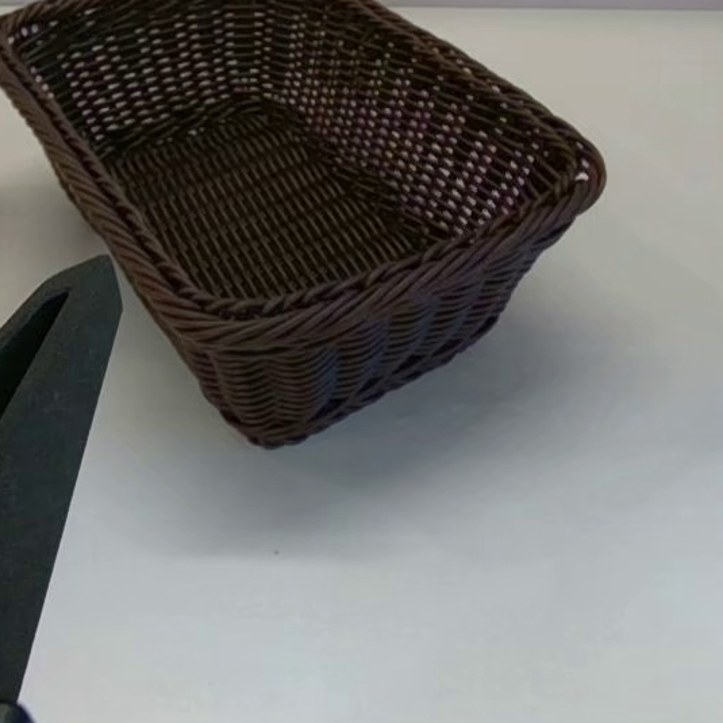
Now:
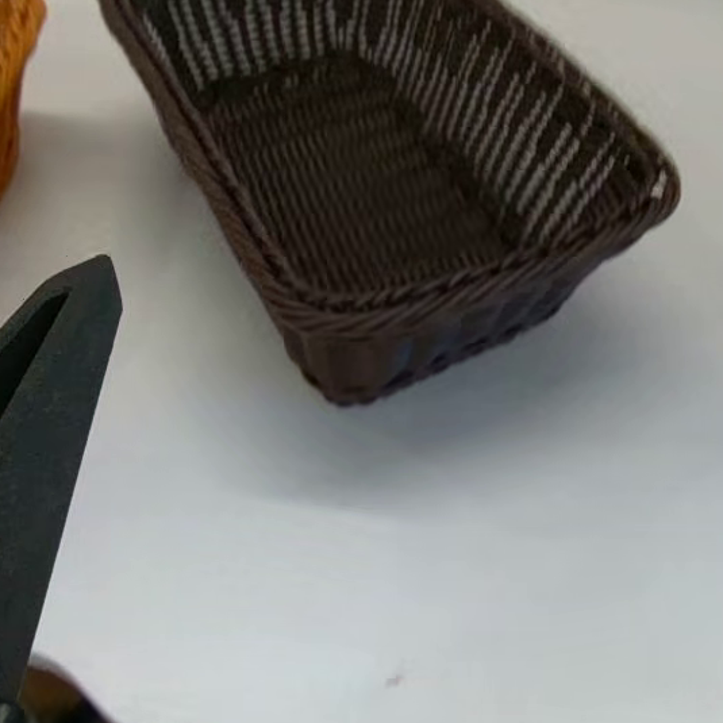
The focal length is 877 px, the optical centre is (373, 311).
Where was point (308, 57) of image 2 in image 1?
[212, 101]
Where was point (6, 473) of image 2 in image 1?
on the gripper
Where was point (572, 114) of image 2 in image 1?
[484, 117]
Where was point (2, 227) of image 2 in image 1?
out of view
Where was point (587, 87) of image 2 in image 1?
[496, 86]
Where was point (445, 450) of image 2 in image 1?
[387, 482]
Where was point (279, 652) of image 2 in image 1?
out of view
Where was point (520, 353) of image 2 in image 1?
[460, 373]
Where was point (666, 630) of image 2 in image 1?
[654, 651]
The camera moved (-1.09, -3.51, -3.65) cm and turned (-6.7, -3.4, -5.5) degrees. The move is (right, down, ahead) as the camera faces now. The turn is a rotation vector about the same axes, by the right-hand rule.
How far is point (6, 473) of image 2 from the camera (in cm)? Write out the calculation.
In image 1: it moves with the camera, so can't triangulate
Depth ≈ 8.7 cm
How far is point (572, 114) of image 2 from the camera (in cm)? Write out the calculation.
In image 1: (484, 117)
Lens distortion: small
With the camera's turn undone = (484, 117) rotated by (6.7, 3.4, 5.5) degrees = (566, 18)
Parallax in y = 18 - 114 = -96 px
Pixels from centre = 18 - 311 = -293 px
Depth = (focal length × move down - pixels from centre × move ahead) / parallax = (877 × (-3.51) - (-293) × (-3.65)) / (-96) = (-3078.27 - 1069.45) / (-96) = -4147.72 / (-96) = 43.2 cm
